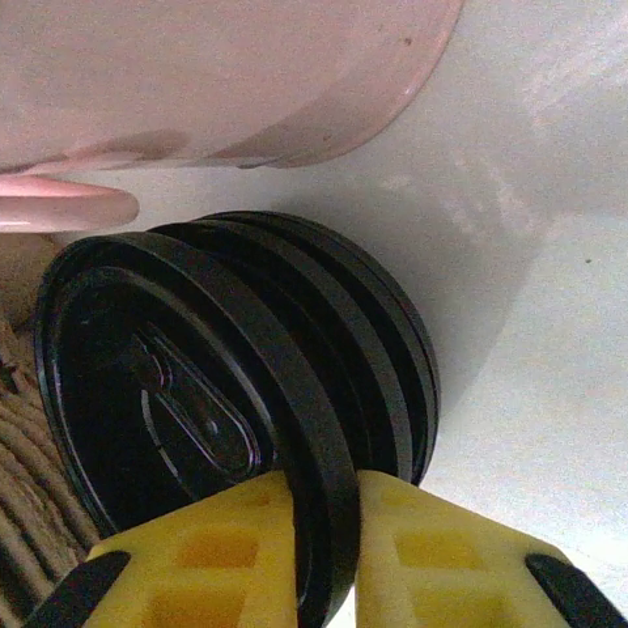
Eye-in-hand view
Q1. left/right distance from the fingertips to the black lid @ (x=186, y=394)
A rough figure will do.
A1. 3 centimetres left

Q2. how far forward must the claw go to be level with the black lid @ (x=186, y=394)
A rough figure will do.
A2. 3 centimetres

